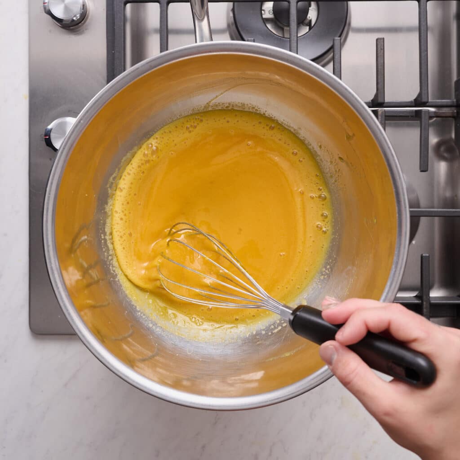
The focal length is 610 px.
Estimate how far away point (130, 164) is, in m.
0.54
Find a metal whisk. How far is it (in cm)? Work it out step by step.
Position in the image: (238, 289)
Opposite edges: (162, 252), (434, 378)
Size in pixels = √((434 - 162)² + (378 - 252)²) = 300 px
Real size ≈ 26.9 cm
Distance from the camera = focal length × real size / size in pixels = 610 × 26.9 / 300 = 54.7 cm
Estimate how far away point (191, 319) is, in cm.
54.6
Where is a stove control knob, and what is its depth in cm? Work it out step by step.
Position in the image: (58, 132)
Opposite edges: (48, 146), (69, 116)
Size in pixels = √((69 - 48)² + (146 - 116)²) = 37 px
Real size ≈ 3.2 cm
Distance from the camera = focal length × real size / size in pixels = 610 × 3.2 / 37 = 52.8 cm
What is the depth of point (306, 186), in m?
0.55
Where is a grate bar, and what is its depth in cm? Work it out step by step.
Position in the image: (379, 73)
Opposite edges: (378, 106), (380, 37)
Size in pixels = √((380 - 378)² + (106 - 37)²) = 69 px
Real size ≈ 5.7 cm
Distance from the camera = focal length × real size / size in pixels = 610 × 5.7 / 69 = 50.4 cm
